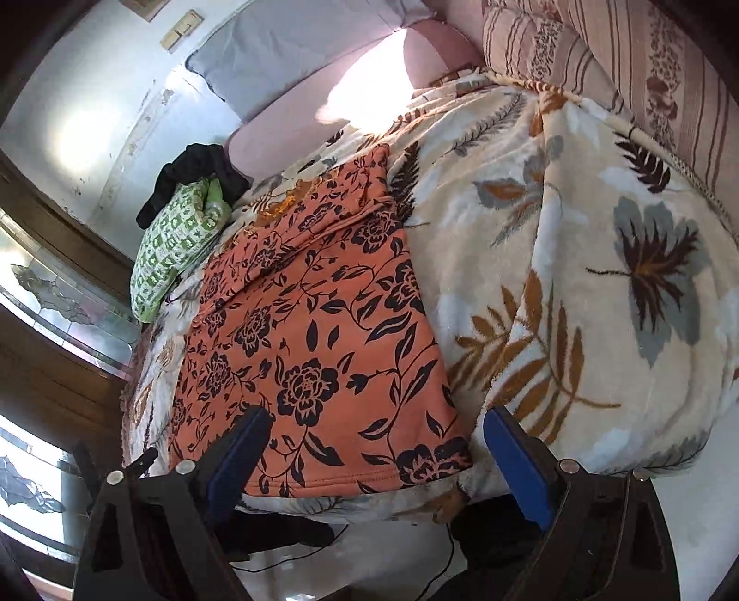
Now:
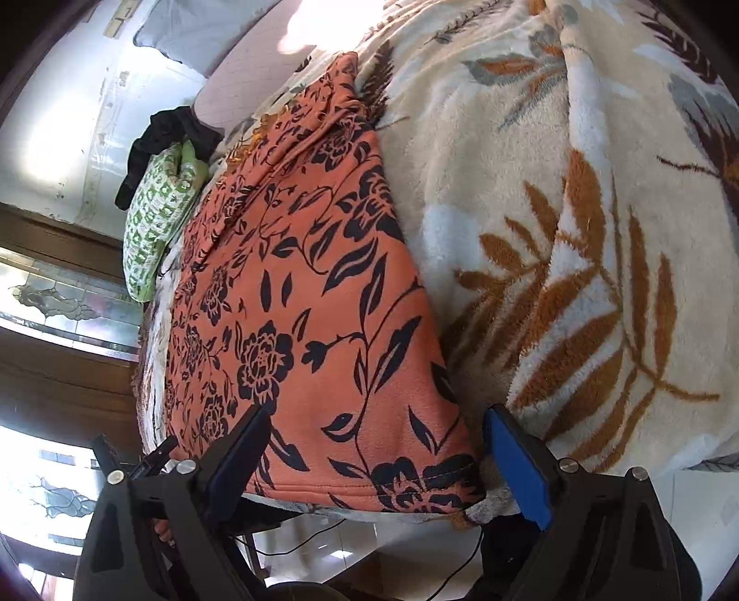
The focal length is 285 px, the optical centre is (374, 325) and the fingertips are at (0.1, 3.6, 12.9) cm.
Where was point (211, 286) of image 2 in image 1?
[249, 323]
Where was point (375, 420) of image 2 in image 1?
[403, 422]
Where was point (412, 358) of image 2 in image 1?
[430, 383]
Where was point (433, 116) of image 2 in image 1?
[448, 227]
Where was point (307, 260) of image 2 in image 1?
[354, 318]
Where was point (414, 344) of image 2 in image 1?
[432, 375]
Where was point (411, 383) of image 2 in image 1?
[429, 397]
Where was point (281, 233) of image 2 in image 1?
[329, 294]
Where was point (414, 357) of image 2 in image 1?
[432, 382]
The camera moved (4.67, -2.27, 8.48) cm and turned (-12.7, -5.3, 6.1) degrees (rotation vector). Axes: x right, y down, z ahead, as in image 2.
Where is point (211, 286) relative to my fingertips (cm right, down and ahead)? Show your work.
Match in image 1: (249, 323)
Lens distortion: too large to triangulate
Depth ≈ 28.9 cm
Right of the camera ≈ -18.8 cm
Down from the camera ≈ -4.5 cm
Offset = (right, down, depth) − fingertips = (-18.8, -4.5, 28.9) − (0.1, 3.6, 12.9) = (-18.9, -8.1, 16.0) cm
Between the fingers? no
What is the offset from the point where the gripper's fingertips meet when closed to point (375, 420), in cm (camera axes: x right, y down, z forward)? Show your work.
Match in image 1: (403, 422)
Lens distortion: small
Without the rotation = (403, 422) rotated by (12.7, 5.3, -6.1) degrees = (435, 352)
Parallax in y = 352 − 420 = -68 px
Pixels from centre = 352 − 325 = 27 px
Depth = (focal length × move down − pixels from centre × move ahead) ÷ parallax = (285 × (-2.27) − 27 × 8.48) ÷ (-68) = (-646.95 − 228.96) ÷ (-68) = -875.91 ÷ (-68) = 12.9 cm
Right of the camera ≈ 0.1 cm
Down from the camera ≈ 4.5 cm
Offset = (right, down, depth) − fingertips = (0.1, 4.5, 12.9) − (0.1, 3.6, 12.9) = (0.0, 0.9, 0.0) cm
Between the fingers? yes
